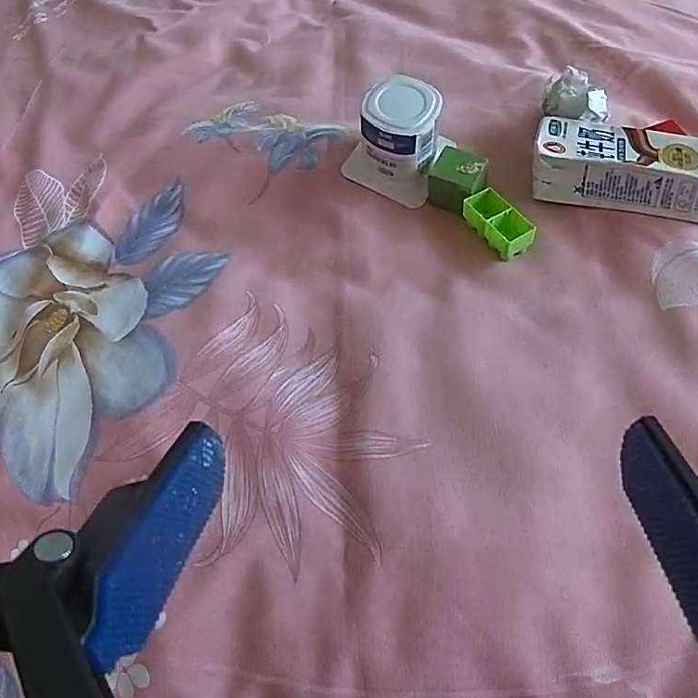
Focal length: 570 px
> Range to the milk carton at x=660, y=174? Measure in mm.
328 mm.
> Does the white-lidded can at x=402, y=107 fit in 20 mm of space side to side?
No.
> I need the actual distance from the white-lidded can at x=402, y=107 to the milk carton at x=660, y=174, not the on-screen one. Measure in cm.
16.4 cm.
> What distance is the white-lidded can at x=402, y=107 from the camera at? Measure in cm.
33.4 cm.
